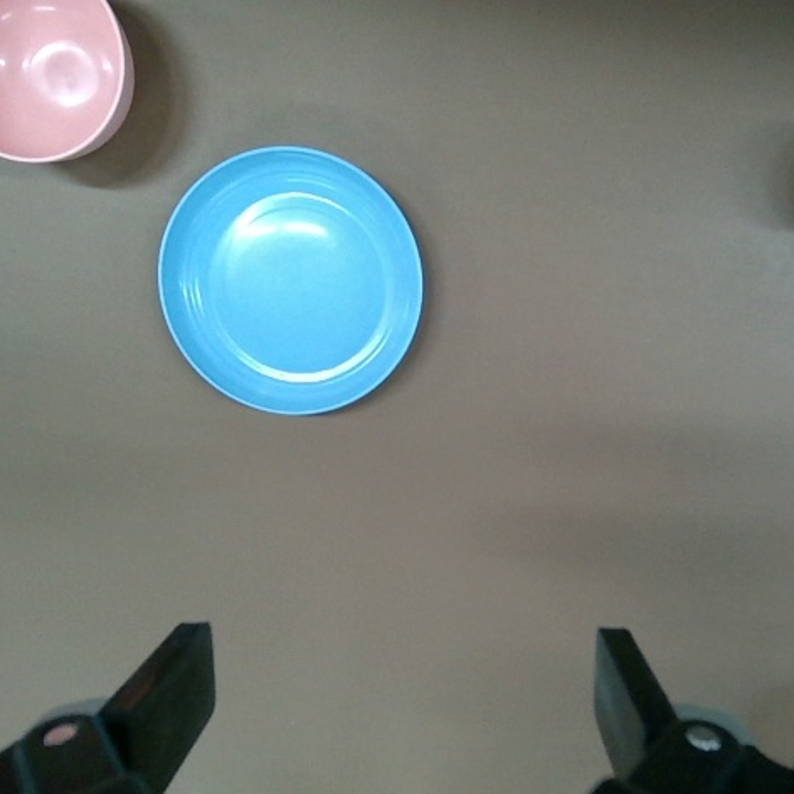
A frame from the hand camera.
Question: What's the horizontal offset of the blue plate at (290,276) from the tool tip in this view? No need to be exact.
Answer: 113 millimetres left

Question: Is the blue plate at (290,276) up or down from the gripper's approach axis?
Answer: up

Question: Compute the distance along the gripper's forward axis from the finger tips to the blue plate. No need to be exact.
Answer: 360 millimetres

